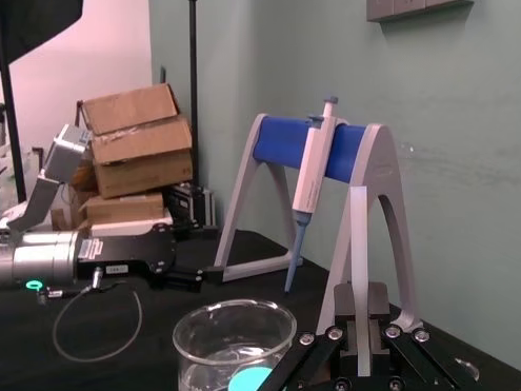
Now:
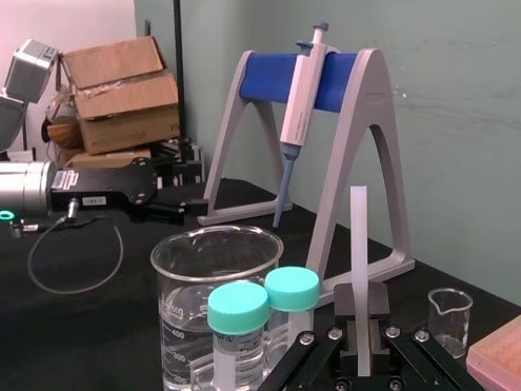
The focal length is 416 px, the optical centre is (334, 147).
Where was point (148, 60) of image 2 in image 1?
[164, 106]
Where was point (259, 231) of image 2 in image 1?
[274, 306]
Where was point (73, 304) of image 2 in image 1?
[92, 369]
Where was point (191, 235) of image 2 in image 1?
[209, 309]
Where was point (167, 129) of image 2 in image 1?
[180, 172]
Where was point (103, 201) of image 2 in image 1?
[125, 269]
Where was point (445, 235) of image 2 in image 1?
[454, 289]
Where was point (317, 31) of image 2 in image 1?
[327, 104]
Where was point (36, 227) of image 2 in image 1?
[60, 293]
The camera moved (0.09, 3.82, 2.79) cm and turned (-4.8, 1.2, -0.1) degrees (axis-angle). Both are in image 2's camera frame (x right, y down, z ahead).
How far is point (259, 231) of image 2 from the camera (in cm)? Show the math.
Same point in image 1: (274, 306)
Lens distortion: small
Corrected for the turn = (274, 306) rotated by (4.8, -1.2, 0.1) degrees = (267, 268)
Disparity in y = 268 - 231 = 37 px
Pixels from centre = 268 - 147 = 121 px
Depth = (focal length * move down - pixels from centre * move ahead) / disparity = (416 * 3.82 - 121 * 2.79) / 37 = (1589.12 - 337.59) / 37 = 1251.53 / 37 = 33.8 cm
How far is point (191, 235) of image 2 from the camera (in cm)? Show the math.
Same point in image 1: (209, 309)
Lens distortion: small
Corrected for the turn = (209, 309) rotated by (4.8, -1.2, 0.1) degrees = (203, 271)
Disparity in y = 271 - 235 = 36 px
Pixels from centre = 271 - 147 = 124 px
Depth = (focal length * move down - pixels from centre * move ahead) / disparity = (416 * 3.82 - 124 * 2.79) / 36 = (1589.12 - 345.96) / 36 = 1243.16 / 36 = 34.5 cm
